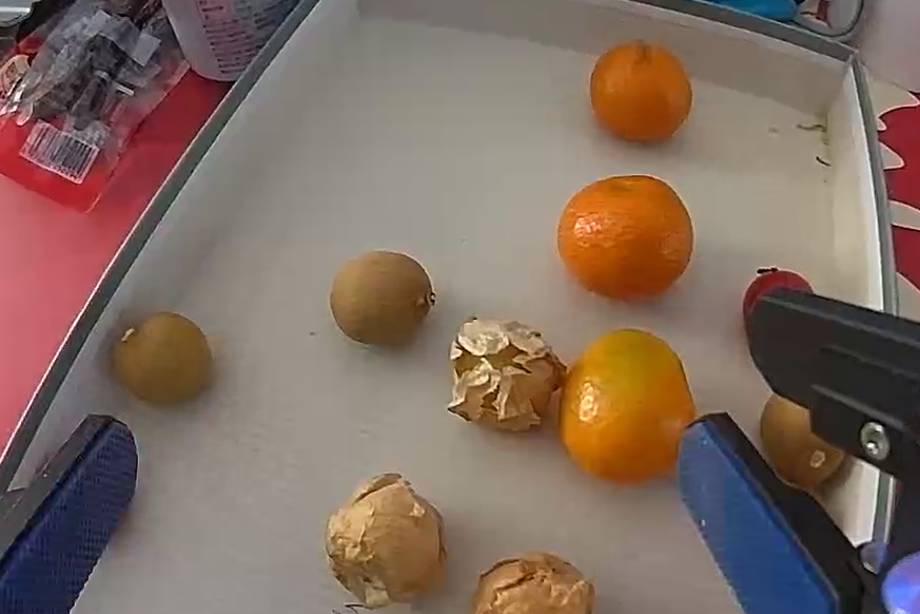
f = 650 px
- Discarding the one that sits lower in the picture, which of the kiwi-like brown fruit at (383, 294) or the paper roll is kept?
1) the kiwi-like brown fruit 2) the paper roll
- 2
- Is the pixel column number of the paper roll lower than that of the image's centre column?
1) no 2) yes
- 1
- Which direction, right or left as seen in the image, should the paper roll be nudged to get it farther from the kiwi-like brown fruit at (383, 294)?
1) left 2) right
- 2
